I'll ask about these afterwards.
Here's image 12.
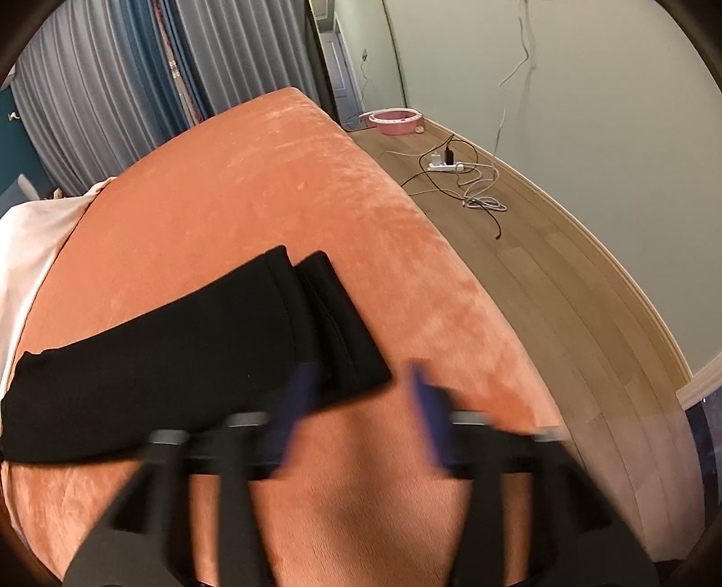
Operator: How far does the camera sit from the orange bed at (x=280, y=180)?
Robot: 0.35 m
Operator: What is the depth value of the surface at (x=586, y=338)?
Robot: 0.59 m
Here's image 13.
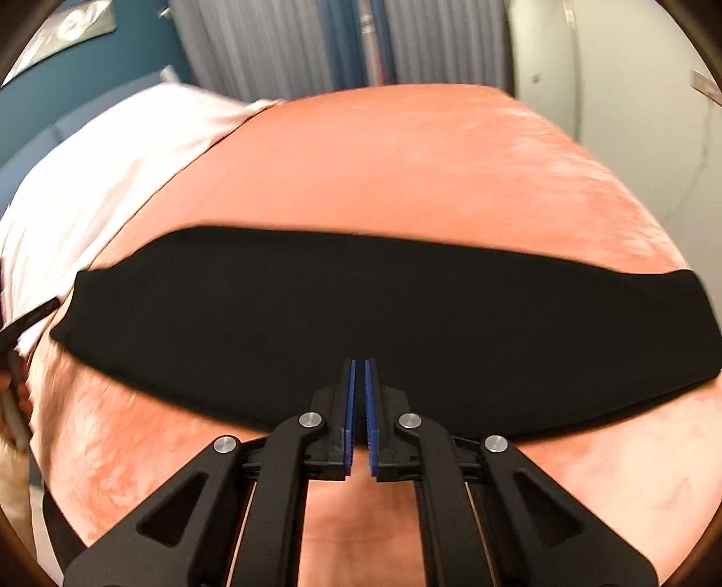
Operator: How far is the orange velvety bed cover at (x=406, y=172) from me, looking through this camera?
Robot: 0.36 m
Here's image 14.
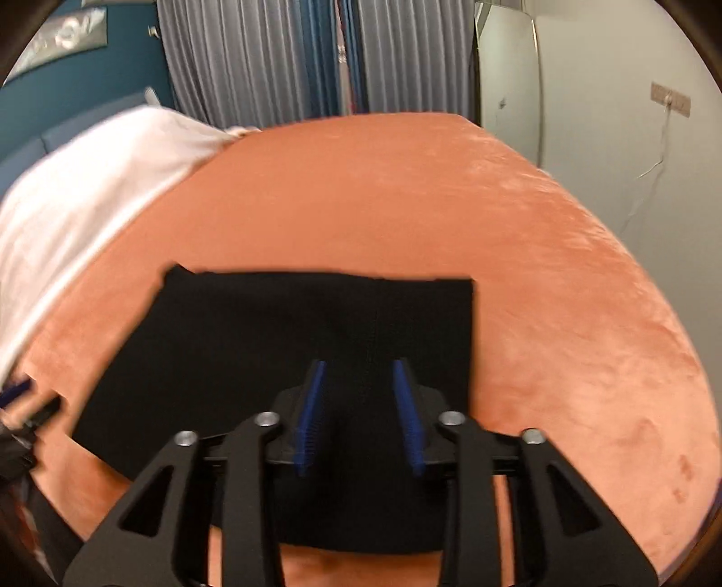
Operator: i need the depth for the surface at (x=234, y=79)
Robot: 1.53 m
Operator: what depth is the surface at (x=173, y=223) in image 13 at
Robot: 0.41 m
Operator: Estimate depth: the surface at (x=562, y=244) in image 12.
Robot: 0.80 m
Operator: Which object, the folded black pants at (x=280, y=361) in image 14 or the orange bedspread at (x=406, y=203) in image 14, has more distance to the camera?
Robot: the orange bedspread
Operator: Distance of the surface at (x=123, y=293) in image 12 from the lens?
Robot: 0.28 m
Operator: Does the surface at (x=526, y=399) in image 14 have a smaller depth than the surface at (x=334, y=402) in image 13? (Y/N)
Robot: N
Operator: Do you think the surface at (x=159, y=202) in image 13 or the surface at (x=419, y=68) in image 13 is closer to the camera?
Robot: the surface at (x=159, y=202) in image 13
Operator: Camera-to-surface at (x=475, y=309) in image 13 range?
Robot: 0.19 m
